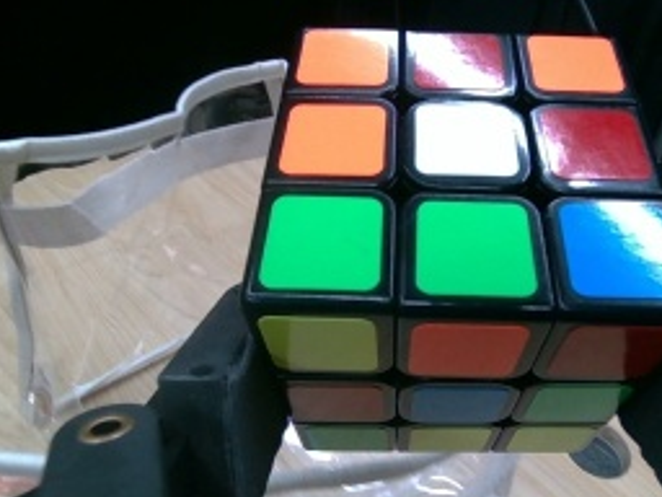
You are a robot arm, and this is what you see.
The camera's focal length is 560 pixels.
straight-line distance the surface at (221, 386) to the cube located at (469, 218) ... 3.8 cm
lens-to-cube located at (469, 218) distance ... 7.4 cm
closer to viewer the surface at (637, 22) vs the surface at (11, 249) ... The surface at (11, 249)
